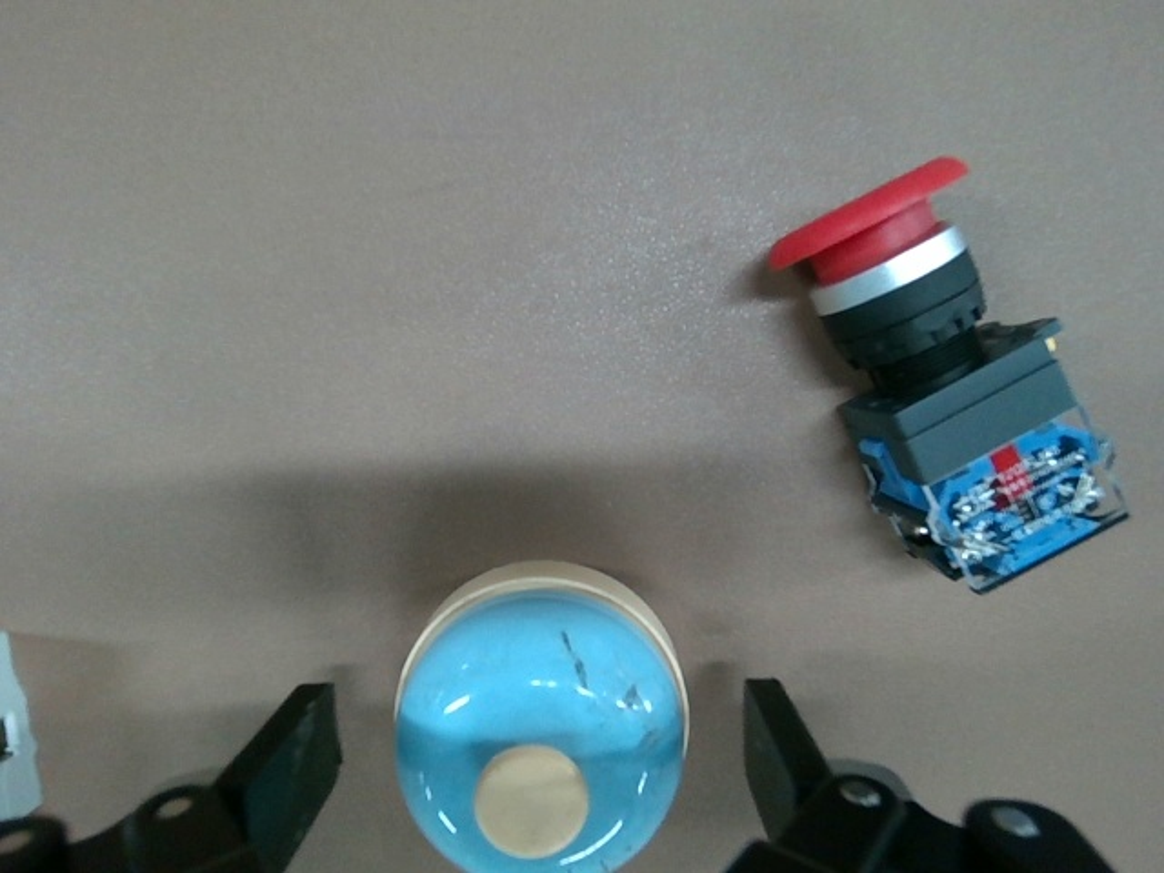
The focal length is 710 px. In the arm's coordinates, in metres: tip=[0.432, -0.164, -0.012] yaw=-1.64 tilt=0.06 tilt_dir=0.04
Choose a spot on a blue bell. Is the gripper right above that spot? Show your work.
Blue bell: pixel (544, 715)
Going straight down, the gripper lands at: (539, 695)
Offset right in the image: about 0.003 m
Offset up in the image: about 0.012 m, ignoring height (the point only appears below the landing spot because of the viewpoint)
Image right, in the arm's axes = (cos(yaw), sin(yaw)) = (cos(-1.64), sin(-1.64)) = (-0.069, -0.998)
Image up, in the arm's axes = (-sin(yaw), cos(yaw)) = (0.998, -0.069)
Move = offset right * image right + offset up * image up = 0.003 * (-0.069, -0.998) + 0.012 * (0.998, -0.069) = (0.012, -0.004) m
Target = tip + move = (0.432, -0.164) + (0.012, -0.004) = (0.444, -0.168) m
Length of the move = sqrt(0.012^2 + (-0.004)^2) = 0.013 m
Lined up (within 0.02 m)? 0.013 < 0.02, so yes
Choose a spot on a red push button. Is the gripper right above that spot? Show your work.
Red push button: pixel (946, 426)
Going straight down, the gripper lands at: (539, 695)
Offset right in the image: about 0.077 m
Offset up in the image: about 0.063 m
Image right, in the arm's axes = (cos(yaw), sin(yaw)) = (cos(-1.64), sin(-1.64)) = (-0.069, -0.998)
Image up, in the arm's axes = (-sin(yaw), cos(yaw)) = (0.998, -0.069)
Move = offset right * image right + offset up * image up = 0.077 * (-0.069, -0.998) + 0.063 * (0.998, -0.069) = (0.058, -0.081) m
Target = tip + move = (0.432, -0.164) + (0.058, -0.081) = (0.490, -0.245) m
Length of the move = sqrt(0.058^2 + (-0.081)^2) = 0.100 m
Lined up (within 0.02 m)? 0.100 >= 0.02, so no
